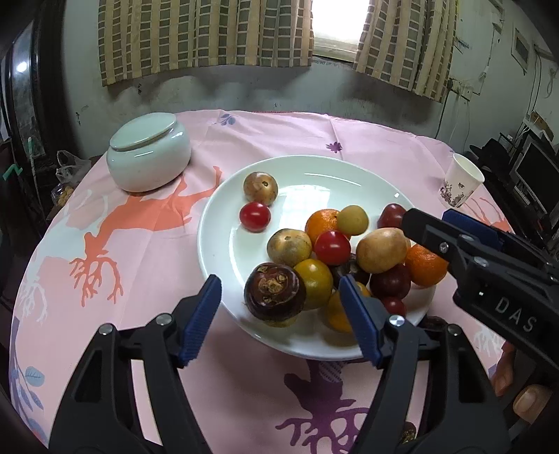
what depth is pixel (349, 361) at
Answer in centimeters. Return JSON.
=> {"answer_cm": 14.7}
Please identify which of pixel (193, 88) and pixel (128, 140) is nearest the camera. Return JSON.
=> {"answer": "pixel (128, 140)"}
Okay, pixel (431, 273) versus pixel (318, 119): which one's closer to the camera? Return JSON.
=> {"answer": "pixel (431, 273)"}
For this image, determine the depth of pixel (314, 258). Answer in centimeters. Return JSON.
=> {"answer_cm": 17.8}
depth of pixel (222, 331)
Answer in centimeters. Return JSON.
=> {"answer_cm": 15.9}
